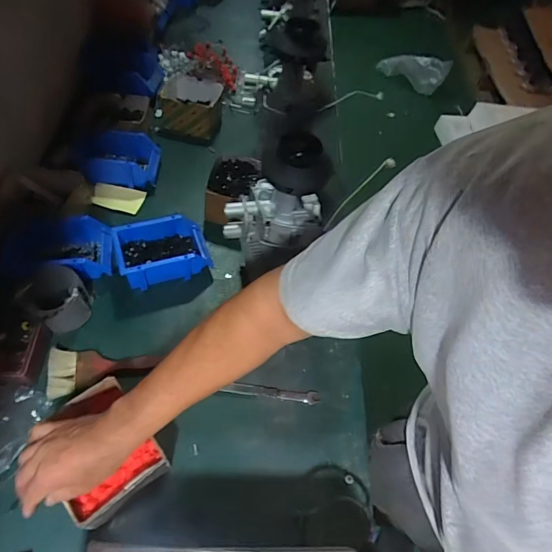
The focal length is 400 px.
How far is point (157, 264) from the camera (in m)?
0.776
